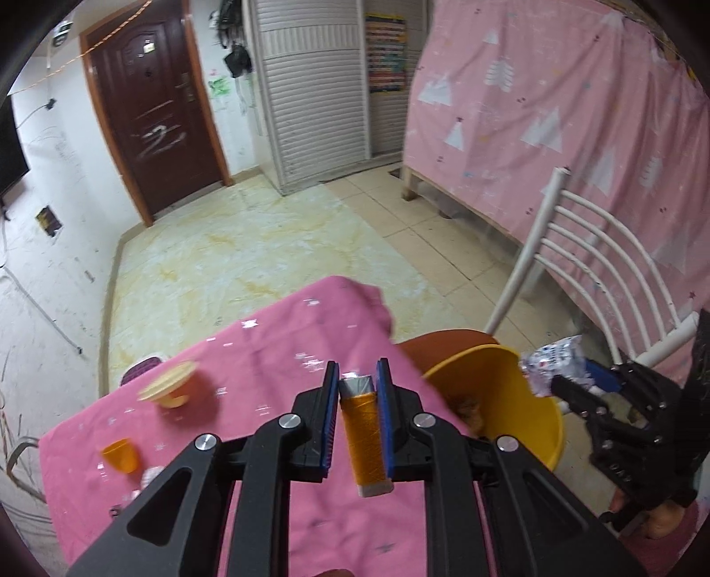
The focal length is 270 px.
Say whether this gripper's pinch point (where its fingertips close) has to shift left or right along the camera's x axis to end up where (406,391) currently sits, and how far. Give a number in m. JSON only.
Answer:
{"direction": "right", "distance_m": 0.019}

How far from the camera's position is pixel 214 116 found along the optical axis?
1.566 meters

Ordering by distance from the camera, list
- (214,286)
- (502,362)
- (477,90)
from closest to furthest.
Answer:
1. (502,362)
2. (477,90)
3. (214,286)

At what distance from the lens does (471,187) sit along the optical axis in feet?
3.943

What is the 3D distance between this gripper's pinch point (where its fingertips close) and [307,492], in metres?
0.130

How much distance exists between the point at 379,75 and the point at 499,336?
75.24 inches

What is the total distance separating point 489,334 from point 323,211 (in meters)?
1.360

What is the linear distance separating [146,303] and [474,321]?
1.814 m

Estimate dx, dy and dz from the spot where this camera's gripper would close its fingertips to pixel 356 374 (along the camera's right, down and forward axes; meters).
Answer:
(0.000, 0.029, 0.108)

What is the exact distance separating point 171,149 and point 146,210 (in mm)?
565

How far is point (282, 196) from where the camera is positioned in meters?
1.840

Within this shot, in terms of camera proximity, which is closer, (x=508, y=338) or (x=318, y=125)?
(x=508, y=338)

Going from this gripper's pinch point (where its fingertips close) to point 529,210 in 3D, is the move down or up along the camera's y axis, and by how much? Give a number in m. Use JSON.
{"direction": "up", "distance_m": 0.446}

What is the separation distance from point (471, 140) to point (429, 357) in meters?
1.090

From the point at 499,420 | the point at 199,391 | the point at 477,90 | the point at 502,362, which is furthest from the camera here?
the point at 477,90

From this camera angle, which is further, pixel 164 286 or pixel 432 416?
pixel 164 286

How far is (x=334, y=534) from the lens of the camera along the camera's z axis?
15.3 centimetres

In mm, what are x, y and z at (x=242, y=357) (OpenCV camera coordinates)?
(-113, 54, 252)

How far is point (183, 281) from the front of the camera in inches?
54.39

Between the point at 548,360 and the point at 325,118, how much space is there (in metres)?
1.928

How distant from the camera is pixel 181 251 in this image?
155.4 cm

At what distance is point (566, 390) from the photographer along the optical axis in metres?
0.140

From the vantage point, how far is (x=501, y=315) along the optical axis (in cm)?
57.5

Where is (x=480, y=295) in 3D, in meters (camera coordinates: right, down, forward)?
(0.599, -0.036, 1.219)

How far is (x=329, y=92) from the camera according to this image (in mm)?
1401

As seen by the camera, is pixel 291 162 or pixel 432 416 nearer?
pixel 432 416

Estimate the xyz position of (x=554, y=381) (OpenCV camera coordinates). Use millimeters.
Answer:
(143, 57, 153)
